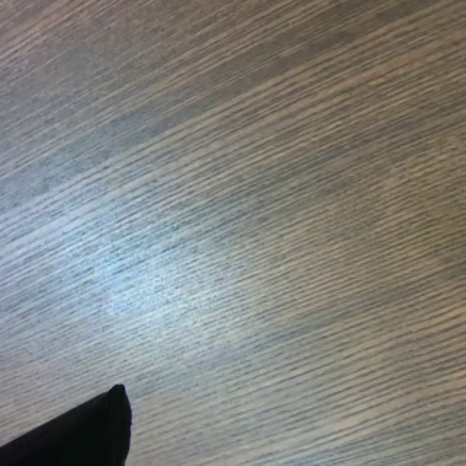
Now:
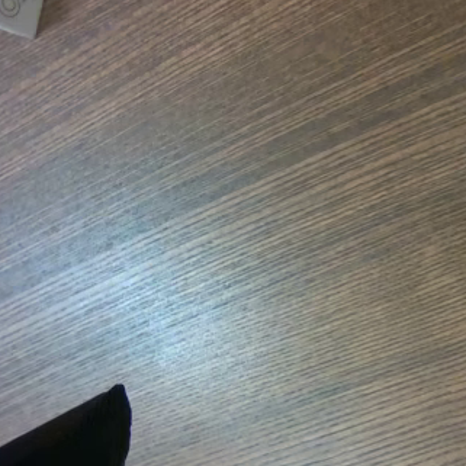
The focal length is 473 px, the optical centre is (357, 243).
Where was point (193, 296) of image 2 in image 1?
[140, 240]
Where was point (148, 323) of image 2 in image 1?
[93, 269]
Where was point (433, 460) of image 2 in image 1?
[395, 401]
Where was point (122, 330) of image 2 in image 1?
[66, 278]
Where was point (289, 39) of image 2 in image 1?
out of view
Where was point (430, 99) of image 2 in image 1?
[387, 18]
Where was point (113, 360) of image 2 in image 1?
[58, 311]
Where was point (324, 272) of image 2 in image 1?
[278, 209]
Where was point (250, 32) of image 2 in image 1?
out of view
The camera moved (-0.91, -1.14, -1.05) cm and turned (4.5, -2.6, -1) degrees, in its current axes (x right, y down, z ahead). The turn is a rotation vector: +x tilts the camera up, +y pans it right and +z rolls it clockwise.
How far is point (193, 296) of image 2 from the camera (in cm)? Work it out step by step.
Match in image 1: (140, 240)
Lens distortion: small
With the camera's turn undone = (140, 240) rotated by (-4.5, 2.6, 1) degrees = (165, 273)
Disparity in x = 165 - 193 = -28 px
Pixels from centre = 165 - 357 = -192 px
Depth = (focal length × move right - pixels from centre × move ahead) / disparity = (473 × (-0.91) - (-192) × (-1.05)) / (-28) = (-430.43 - 201.6) / (-28) = -632.03 / (-28) = 22.6 cm
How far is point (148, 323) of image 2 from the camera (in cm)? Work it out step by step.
Match in image 1: (93, 269)
Lens distortion: small
With the camera's turn undone = (93, 269) rotated by (-4.5, 2.6, 1) degrees = (118, 301)
Disparity in x = 118 - 148 = -30 px
Pixels from centre = 118 - 357 = -239 px
Depth = (focal length × move right - pixels from centre × move ahead) / disparity = (473 × (-0.91) - (-239) × (-1.05)) / (-30) = (-430.43 - 250.95) / (-30) = -681.38 / (-30) = 22.7 cm
